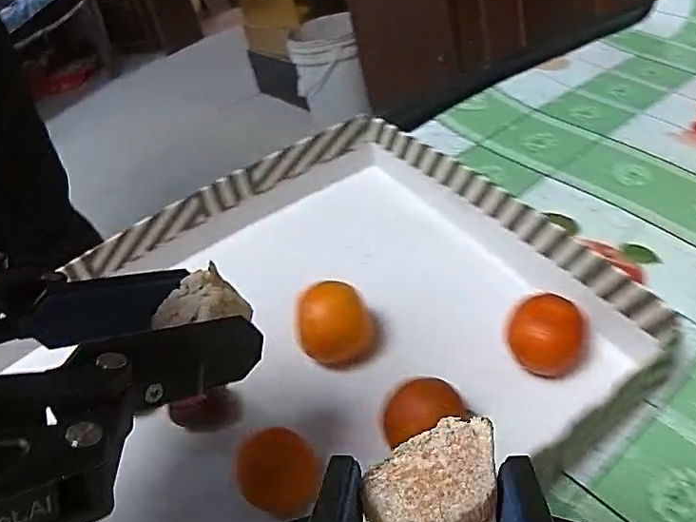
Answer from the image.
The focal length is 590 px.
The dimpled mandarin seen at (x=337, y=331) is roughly 0.032 meters across.
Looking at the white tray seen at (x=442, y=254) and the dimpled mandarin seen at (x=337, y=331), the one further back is the white tray.
